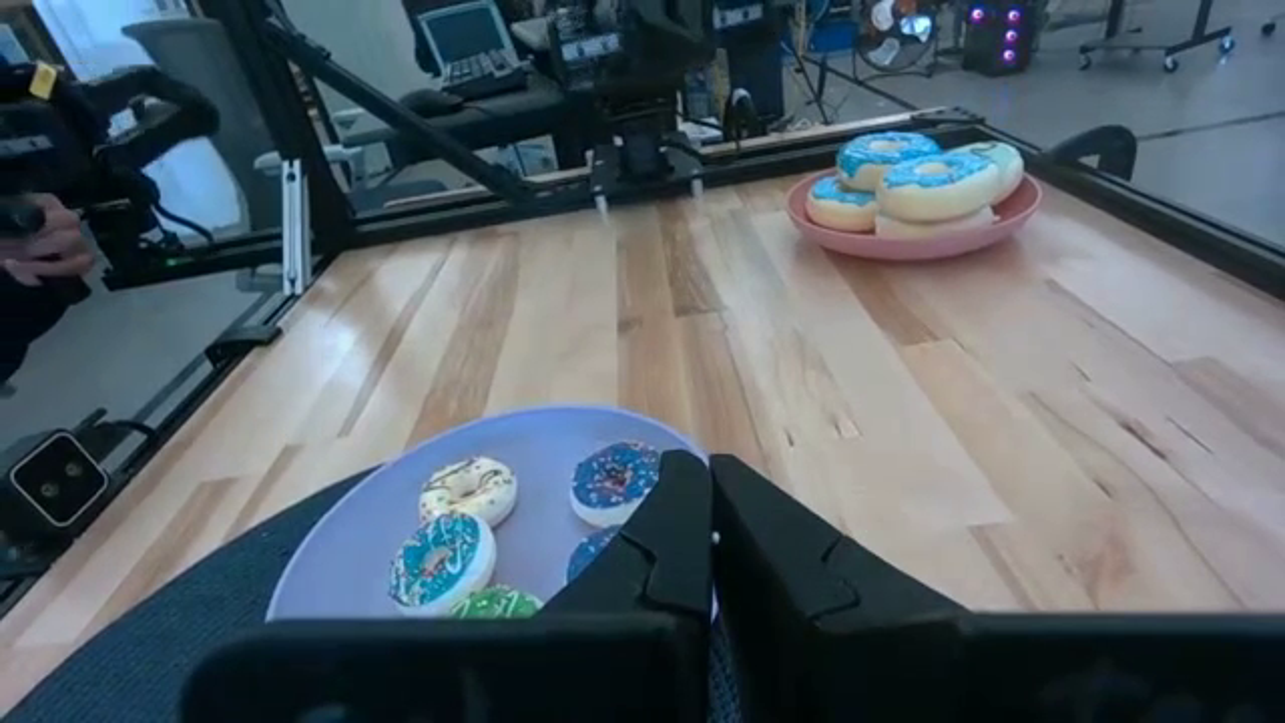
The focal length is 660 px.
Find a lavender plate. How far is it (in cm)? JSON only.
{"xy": [332, 585], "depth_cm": 28.2}
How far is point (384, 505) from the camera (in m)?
0.324
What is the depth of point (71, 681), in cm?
27.7
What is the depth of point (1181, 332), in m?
0.369
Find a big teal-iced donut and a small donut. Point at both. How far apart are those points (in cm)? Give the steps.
Big teal-iced donut: pixel (938, 187), depth ~ 44.8 cm
Small donut: pixel (470, 489), depth ~ 31.5 cm
Difference across the image ~ 33.9 cm
Depth difference = 44.8 - 31.5 = 13.3 cm
Total distance = sqrt(difference across the image**2 + depth difference**2) = sqrt(33.9**2 + 13.3**2) = 36.4 cm
